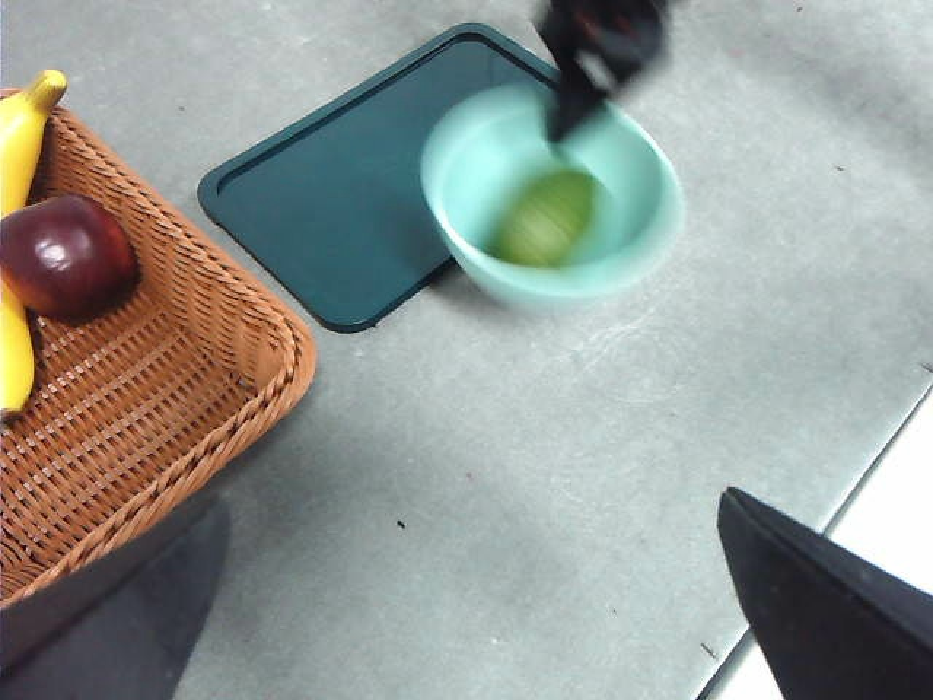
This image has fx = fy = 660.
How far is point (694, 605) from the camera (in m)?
0.326
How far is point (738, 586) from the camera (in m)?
0.113
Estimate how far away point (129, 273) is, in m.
0.368
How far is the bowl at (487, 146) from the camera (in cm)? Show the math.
Actual size: about 12.5 cm
Edges: (444, 237), (656, 145)
Size in pixels = sqrt((656 - 444)^2 + (237 - 145)^2) = 231 px
Depth = focal length * actual size / size in pixels = 660 * 12.5 / 231 = 35.7 cm
